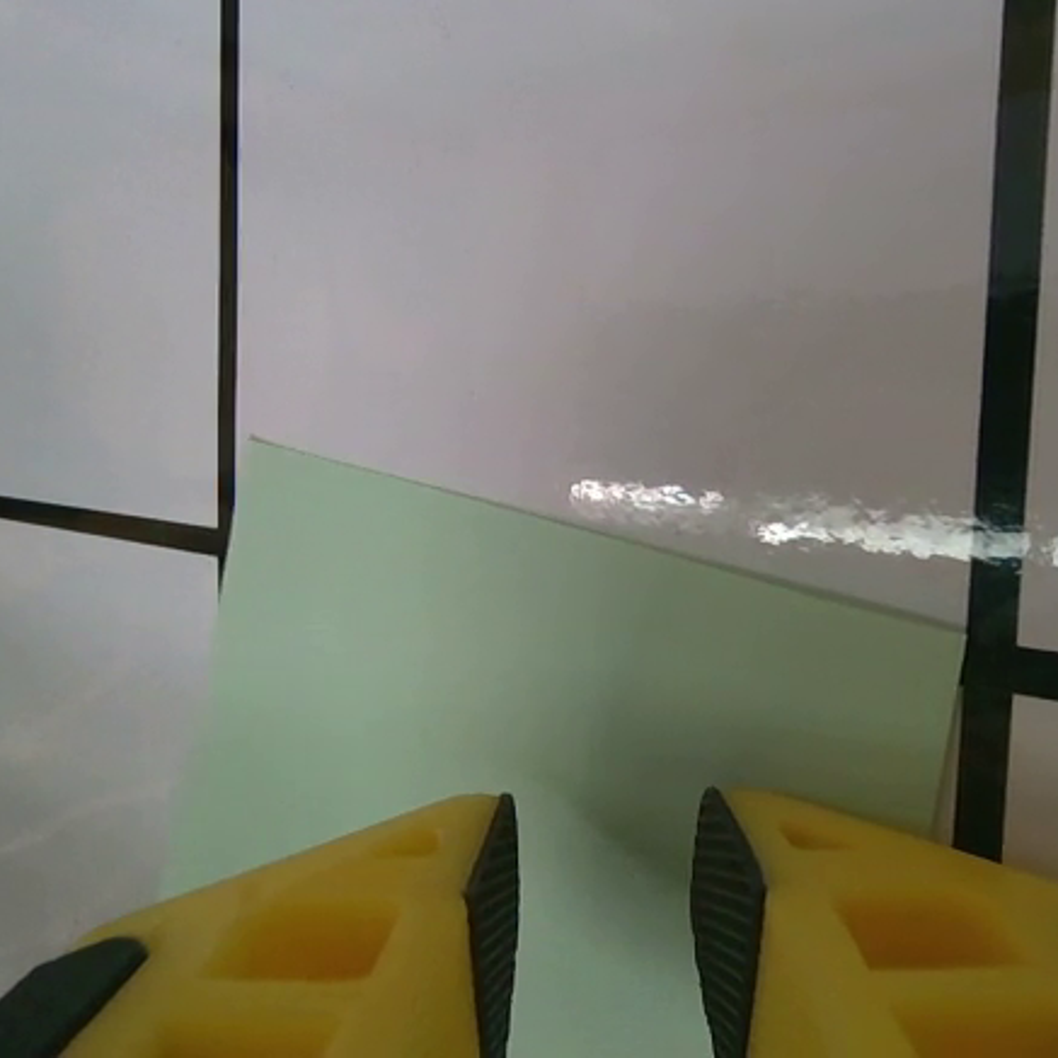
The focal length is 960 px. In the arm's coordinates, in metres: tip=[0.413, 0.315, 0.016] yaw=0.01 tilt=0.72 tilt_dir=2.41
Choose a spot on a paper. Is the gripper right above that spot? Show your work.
Paper: at (427, 645)
Going straight down, the gripper lands at: (645, 822)
Error right in the picture ≈ -0.029 m
Error up in the picture ≈ 0.016 m
Picture right, in the arm's axes = (cos(yaw), sin(yaw)) = (cos(0.01), sin(0.01)) = (1.000, 0.010)
Picture up, in the arm's axes = (-sin(yaw), cos(yaw)) = (-0.010, 1.000)
Move = error right · picture right + error up · picture up = -0.029 · (1.000, 0.010) + 0.016 · (-0.010, 1.000) = (-0.029, 0.016) m
Goal = tip + move = (0.413, 0.315) + (-0.029, 0.016) = (0.384, 0.331) m
Length of the move = √((-0.029)² + 0.016²) = 0.033 m
Lined up (within 0.02 m)? 0.033 ≥ 0.02, so no
